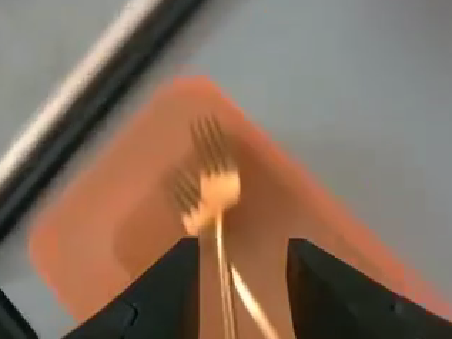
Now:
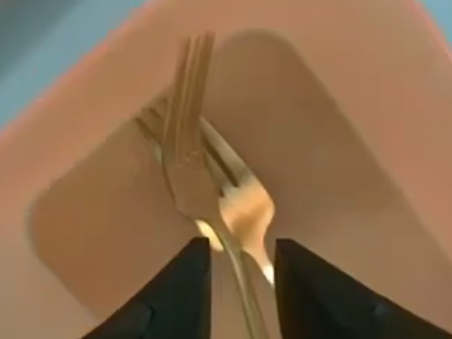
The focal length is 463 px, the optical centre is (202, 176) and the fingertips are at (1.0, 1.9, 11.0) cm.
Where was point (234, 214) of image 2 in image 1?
[219, 199]
